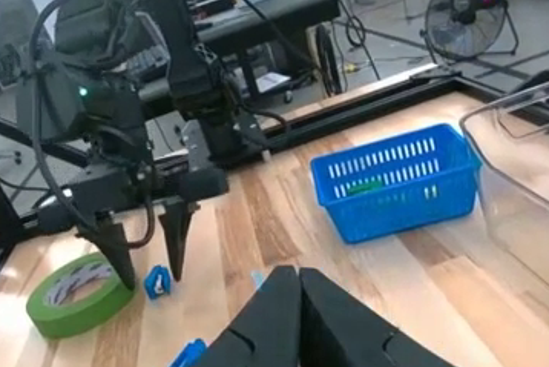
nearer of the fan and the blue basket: the blue basket
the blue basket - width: 15 cm
